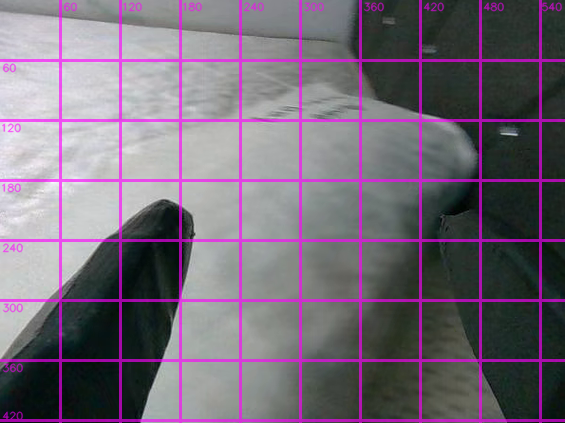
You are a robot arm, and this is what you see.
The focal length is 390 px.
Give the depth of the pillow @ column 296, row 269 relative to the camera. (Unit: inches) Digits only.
9.4

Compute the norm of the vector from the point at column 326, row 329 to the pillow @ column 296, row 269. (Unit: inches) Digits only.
1.6

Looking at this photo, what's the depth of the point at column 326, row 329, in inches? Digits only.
8.7

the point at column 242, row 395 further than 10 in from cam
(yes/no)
No

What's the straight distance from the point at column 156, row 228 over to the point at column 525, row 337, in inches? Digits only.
2.9

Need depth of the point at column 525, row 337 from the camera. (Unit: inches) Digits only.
2.7

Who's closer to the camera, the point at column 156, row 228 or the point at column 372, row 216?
point at column 156, row 228

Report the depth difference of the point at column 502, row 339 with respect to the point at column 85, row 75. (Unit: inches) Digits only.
-31.6

